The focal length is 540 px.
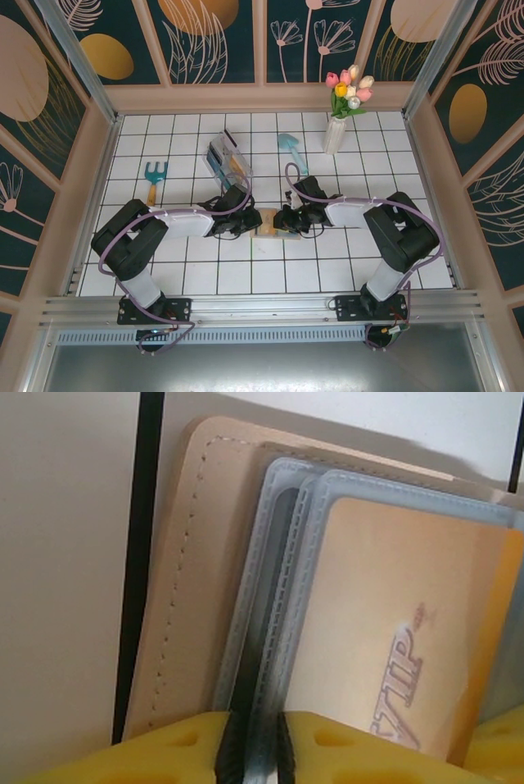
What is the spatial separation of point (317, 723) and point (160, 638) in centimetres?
2.8

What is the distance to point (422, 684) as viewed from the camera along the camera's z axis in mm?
113

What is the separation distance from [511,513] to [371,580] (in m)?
0.046

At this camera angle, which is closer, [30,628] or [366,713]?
[30,628]

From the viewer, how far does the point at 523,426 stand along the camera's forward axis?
13.4 cm

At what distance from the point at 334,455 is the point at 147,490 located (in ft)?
0.122

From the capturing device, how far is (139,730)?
0.090m

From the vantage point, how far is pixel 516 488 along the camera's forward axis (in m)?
0.138

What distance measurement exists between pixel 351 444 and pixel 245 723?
0.056m

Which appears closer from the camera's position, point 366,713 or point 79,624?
point 79,624

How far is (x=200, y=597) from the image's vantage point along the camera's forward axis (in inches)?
3.47

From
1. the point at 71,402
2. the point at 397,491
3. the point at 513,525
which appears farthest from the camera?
the point at 513,525

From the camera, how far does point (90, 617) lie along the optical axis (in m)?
0.083

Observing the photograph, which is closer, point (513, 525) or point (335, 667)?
point (335, 667)

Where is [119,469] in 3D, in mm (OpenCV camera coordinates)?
(-22, -18, 79)

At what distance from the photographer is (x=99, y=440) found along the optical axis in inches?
3.02

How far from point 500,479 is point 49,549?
4.27 inches

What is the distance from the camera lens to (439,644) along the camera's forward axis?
0.370ft

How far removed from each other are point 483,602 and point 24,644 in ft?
0.298

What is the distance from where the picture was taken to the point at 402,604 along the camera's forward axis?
10.4 centimetres

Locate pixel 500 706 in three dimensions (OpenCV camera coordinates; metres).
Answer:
(0.062, 0.030, 0.143)

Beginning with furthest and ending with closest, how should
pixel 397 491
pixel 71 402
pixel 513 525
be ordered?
pixel 513 525, pixel 397 491, pixel 71 402

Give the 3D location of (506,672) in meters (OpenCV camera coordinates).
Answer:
(0.063, 0.022, 0.142)
